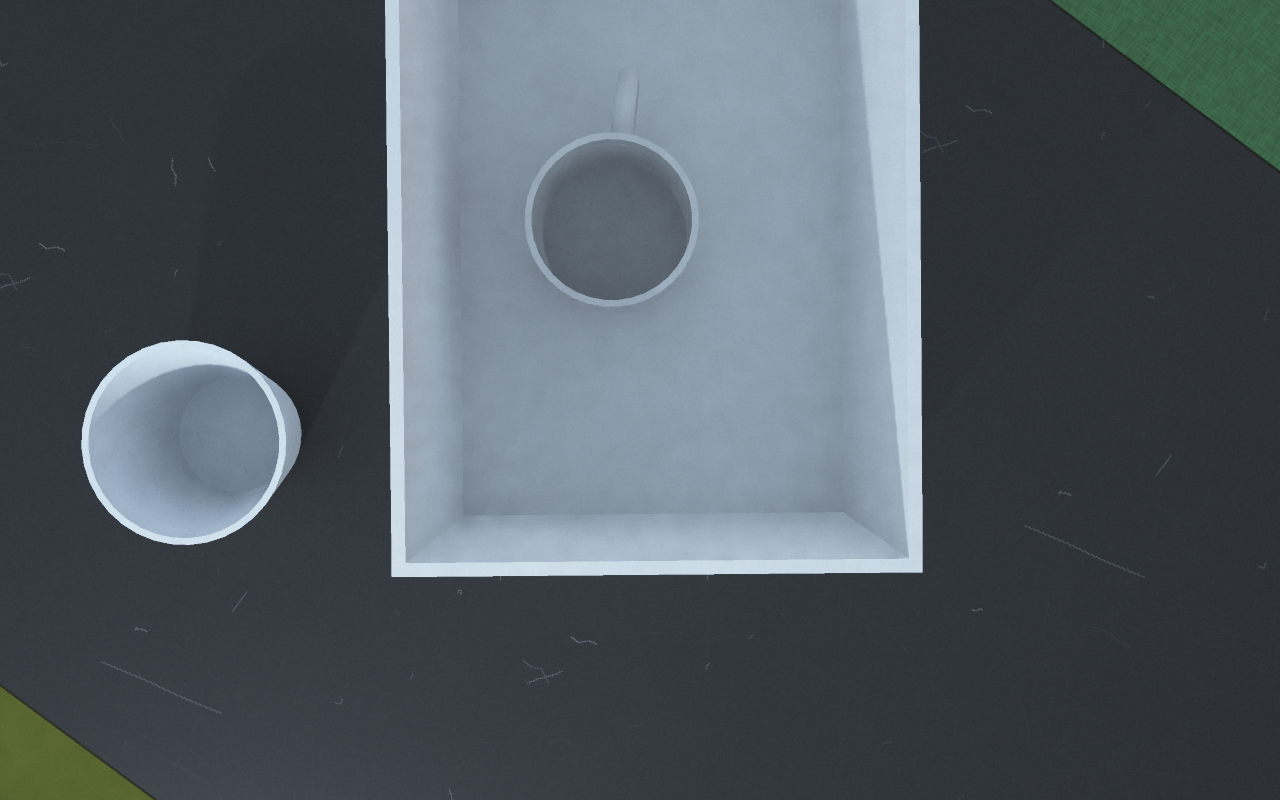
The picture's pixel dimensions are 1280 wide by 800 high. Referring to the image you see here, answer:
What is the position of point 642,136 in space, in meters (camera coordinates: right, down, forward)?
(0.001, -0.131, 0.877)

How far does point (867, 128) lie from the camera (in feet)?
2.534

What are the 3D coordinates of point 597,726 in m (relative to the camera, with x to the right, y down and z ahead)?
(-0.021, 0.164, 0.886)

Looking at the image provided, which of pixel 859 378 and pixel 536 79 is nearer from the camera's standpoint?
pixel 859 378

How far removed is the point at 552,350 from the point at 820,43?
20.3 centimetres

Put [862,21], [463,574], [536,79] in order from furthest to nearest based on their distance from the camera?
1. [536,79]
2. [862,21]
3. [463,574]

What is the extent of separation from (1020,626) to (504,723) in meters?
0.264

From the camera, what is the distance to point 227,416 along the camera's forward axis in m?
0.879

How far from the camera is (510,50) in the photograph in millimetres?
877

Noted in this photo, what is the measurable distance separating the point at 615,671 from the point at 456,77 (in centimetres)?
30.5

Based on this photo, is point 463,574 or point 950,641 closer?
point 463,574

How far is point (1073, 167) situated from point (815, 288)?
14.3cm

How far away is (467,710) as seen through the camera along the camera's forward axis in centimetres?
88.5

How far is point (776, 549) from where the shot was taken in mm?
702

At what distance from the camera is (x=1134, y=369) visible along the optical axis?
88.2cm

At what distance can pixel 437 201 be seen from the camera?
78.0 centimetres

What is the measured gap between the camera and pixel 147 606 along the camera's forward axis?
885 mm
